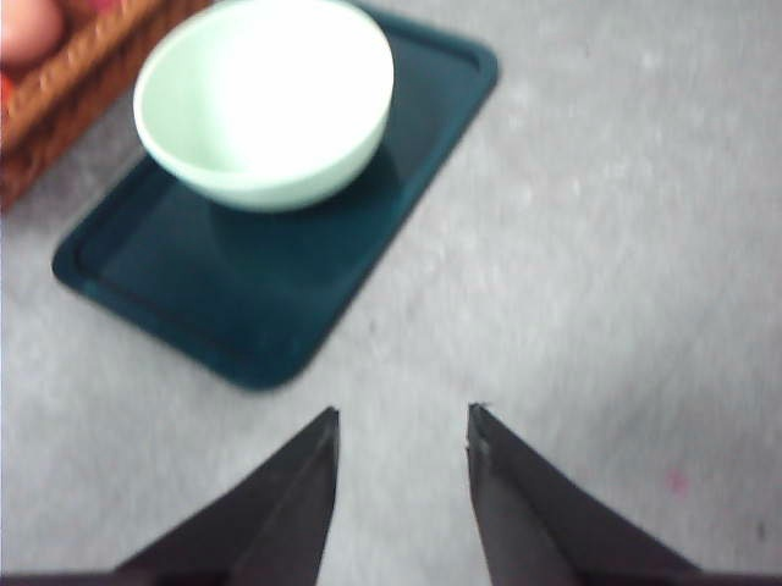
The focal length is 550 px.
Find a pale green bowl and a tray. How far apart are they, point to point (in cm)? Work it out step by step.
Pale green bowl: at (262, 98), depth ≈ 33.3 cm
Tray: at (246, 292), depth ≈ 29.5 cm
Offset across the image ≈ 11.7 cm
Depth offset = 33.3 - 29.5 = 3.8 cm
Distance = sqrt(offset across the image^2 + depth offset^2) = sqrt(11.7^2 + 3.8^2) = 12.3 cm
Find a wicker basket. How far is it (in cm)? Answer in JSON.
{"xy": [58, 98], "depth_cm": 29.7}
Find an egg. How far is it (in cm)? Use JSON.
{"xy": [33, 25], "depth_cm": 35.2}
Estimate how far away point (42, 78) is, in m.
0.290
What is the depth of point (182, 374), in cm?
28.1
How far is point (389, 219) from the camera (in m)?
0.310
